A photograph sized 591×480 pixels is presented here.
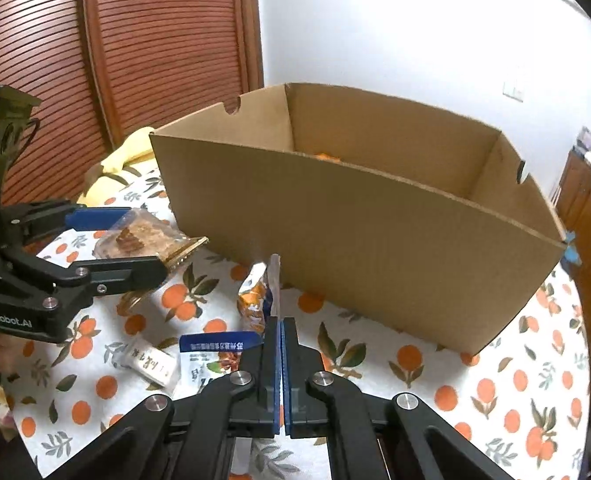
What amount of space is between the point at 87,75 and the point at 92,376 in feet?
2.77

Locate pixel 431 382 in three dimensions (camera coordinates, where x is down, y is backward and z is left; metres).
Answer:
(0.102, -0.160, -0.101)

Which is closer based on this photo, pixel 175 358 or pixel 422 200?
pixel 422 200

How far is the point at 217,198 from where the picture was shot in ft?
0.66

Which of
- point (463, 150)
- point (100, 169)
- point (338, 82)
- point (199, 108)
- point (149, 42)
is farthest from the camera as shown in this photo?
point (338, 82)

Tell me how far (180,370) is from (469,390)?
0.22 metres

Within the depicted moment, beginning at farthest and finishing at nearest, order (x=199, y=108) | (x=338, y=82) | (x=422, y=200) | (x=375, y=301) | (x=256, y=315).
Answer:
(x=338, y=82) → (x=199, y=108) → (x=375, y=301) → (x=256, y=315) → (x=422, y=200)

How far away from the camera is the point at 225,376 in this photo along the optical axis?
0.248 ft

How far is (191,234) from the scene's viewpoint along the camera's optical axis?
262mm

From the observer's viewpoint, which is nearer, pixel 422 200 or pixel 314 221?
pixel 422 200

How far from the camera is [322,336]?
0.635ft

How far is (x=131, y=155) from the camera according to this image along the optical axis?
574 mm

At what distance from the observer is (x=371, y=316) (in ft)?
0.66

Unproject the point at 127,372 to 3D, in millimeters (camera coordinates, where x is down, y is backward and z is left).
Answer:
(102, -161, 129)

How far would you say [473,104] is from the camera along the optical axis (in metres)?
1.43

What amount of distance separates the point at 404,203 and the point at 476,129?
24.4 cm

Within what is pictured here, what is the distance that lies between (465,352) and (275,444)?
0.515ft

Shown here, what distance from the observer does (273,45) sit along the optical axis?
1807 millimetres

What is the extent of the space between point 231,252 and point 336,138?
230mm

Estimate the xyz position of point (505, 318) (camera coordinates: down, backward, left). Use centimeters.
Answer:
(4.8, -13.1, -13.9)

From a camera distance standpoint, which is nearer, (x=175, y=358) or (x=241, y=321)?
(x=175, y=358)

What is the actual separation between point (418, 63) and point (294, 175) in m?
1.98

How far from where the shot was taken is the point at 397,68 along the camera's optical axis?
5.083 ft
